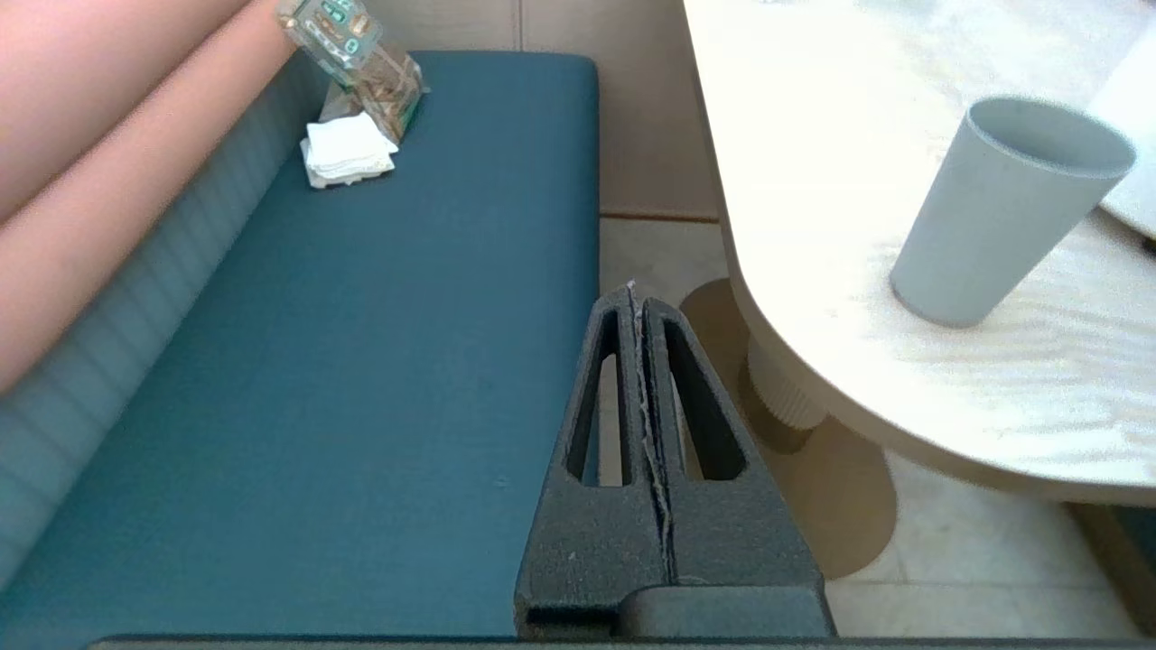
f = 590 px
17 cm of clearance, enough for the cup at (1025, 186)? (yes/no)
yes
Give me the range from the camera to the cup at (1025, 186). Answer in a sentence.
Measured from the camera, the cup at (1025, 186) is 28.3 cm away.
